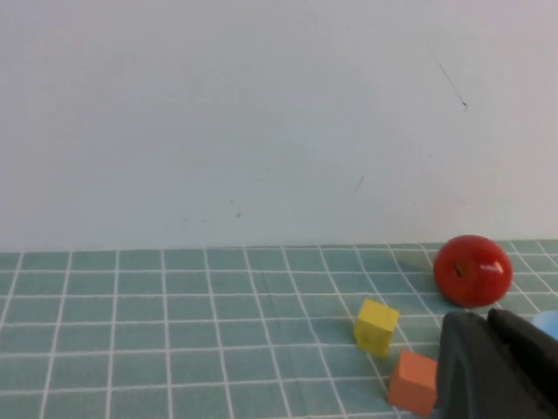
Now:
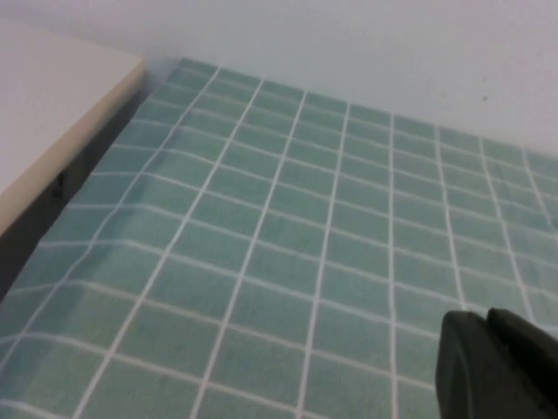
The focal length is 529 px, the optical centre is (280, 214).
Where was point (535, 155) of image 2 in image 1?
[293, 253]
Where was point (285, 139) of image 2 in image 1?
[49, 332]
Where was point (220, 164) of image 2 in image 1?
out of view
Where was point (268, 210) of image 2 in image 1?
out of view
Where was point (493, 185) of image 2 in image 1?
[259, 305]
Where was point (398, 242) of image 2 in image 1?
out of view
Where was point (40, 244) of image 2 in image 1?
out of view
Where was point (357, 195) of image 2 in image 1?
[130, 376]
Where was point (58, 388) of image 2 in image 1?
out of view
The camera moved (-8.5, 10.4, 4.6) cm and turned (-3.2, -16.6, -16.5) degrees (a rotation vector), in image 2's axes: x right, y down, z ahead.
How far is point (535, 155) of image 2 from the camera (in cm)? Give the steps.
Match in image 1: (293, 253)
Lens distortion: small
Without the rotation = (293, 253) rotated by (3.2, 16.6, 16.5) degrees = (441, 250)
Parallax in y = 250 - 155 = 95 px
Pixels from centre = 250 - 214 = 36 px
Depth = (focal length · move down - pixels from centre · move ahead) / parallax = (529 · 10.4 - 36 · 4.6) / 95 = (5501.6 - 165.6) / 95 = 5336 / 95 = 56.2 cm
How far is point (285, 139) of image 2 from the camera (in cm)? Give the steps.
Match in image 1: (49, 332)
Lens distortion: small
Without the rotation = (49, 332) rotated by (3.2, 16.6, 16.5) degrees = (197, 250)
Parallax in y = 250 - 139 = 111 px
Pixels from centre = 250 - 214 = 36 px
Depth = (focal length · move down - pixels from centre · move ahead) / parallax = (529 · 10.4 - 36 · 4.6) / 111 = (5501.6 - 165.6) / 111 = 5336 / 111 = 48.1 cm
